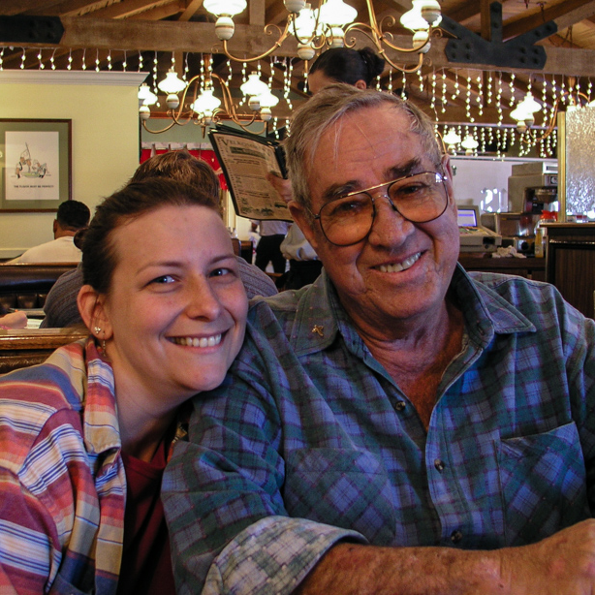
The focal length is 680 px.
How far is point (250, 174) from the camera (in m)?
2.014
